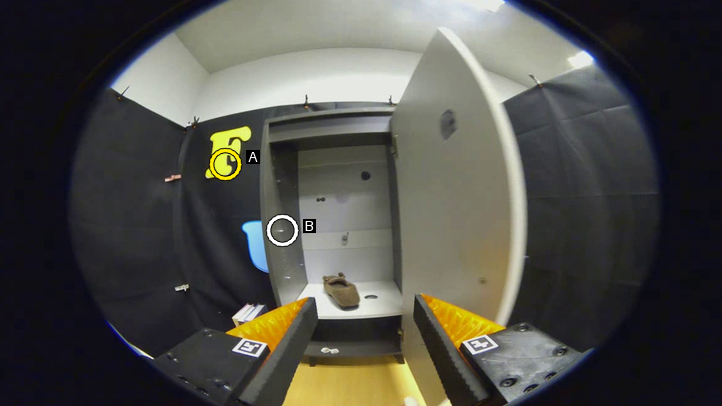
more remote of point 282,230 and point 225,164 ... point 225,164
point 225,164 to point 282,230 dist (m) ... 0.619
